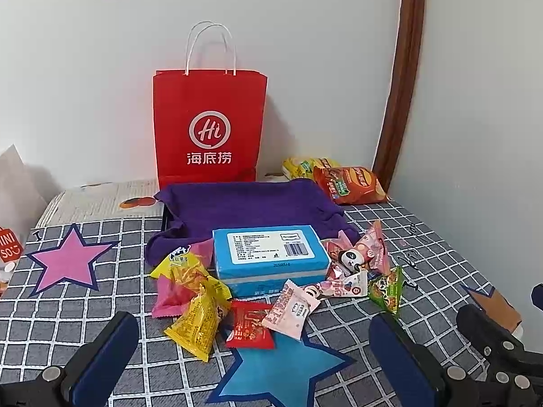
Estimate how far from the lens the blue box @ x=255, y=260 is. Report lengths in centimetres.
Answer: approximately 35.7 cm
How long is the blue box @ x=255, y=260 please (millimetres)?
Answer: approximately 156 mm
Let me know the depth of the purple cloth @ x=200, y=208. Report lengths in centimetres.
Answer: approximately 55.6 cm
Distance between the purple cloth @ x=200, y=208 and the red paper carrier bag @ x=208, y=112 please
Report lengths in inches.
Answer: approximately 7.7 in
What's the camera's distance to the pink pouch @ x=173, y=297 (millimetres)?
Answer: approximately 330 mm
